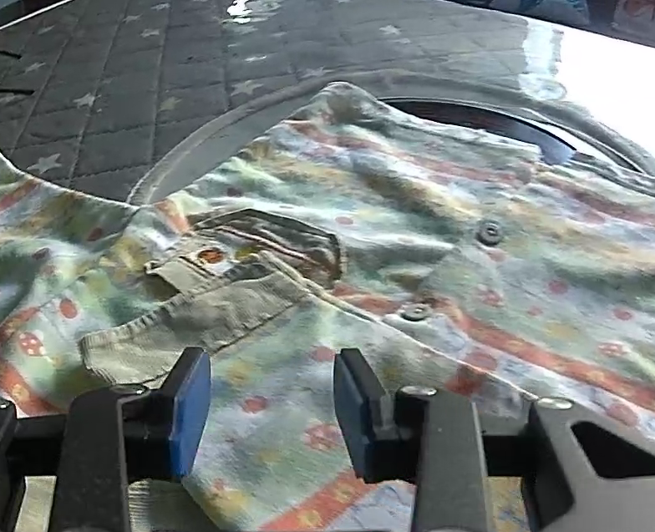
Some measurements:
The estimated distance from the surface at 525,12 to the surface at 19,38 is 134.1 cm.
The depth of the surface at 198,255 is 30.1 cm.
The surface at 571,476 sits 7.0 cm from the camera.
